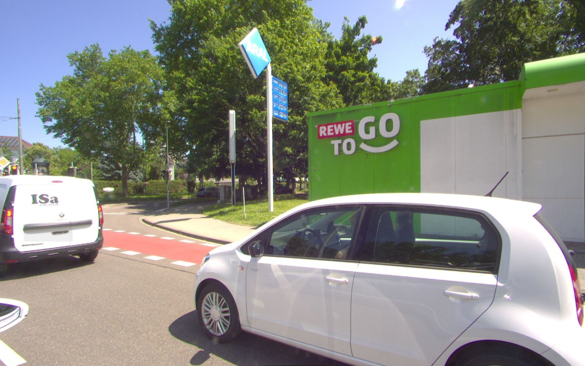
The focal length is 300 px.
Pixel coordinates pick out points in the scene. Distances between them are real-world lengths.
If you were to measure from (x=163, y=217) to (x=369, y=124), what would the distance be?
37.7 feet

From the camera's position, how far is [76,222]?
582 cm

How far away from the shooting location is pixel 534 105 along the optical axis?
7.22m

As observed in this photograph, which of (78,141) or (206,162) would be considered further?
(78,141)

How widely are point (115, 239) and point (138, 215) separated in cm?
1029

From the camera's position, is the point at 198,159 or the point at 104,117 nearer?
the point at 198,159

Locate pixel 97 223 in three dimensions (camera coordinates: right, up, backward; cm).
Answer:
(-406, -70, -623)

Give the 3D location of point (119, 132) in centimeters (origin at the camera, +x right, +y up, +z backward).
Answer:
(-2011, 621, -3467)

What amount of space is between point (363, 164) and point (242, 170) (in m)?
19.4

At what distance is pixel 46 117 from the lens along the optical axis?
34.1m

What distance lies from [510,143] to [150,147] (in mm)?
43842

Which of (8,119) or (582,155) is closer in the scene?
(582,155)

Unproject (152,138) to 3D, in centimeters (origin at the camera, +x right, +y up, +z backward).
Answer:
(-2378, 808, -5072)

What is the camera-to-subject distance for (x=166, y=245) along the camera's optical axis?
833 centimetres

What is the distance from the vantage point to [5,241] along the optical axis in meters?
5.01

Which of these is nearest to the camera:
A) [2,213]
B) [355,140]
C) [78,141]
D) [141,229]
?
[2,213]

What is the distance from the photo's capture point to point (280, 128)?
16.6 metres

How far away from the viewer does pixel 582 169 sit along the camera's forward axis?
6800 millimetres

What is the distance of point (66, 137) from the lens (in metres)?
40.2

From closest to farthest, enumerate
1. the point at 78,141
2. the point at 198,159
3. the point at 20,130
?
1. the point at 198,159
2. the point at 20,130
3. the point at 78,141

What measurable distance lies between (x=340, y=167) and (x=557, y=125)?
5.44 m

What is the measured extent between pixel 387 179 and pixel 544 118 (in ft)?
12.7

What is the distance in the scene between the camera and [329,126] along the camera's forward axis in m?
9.77
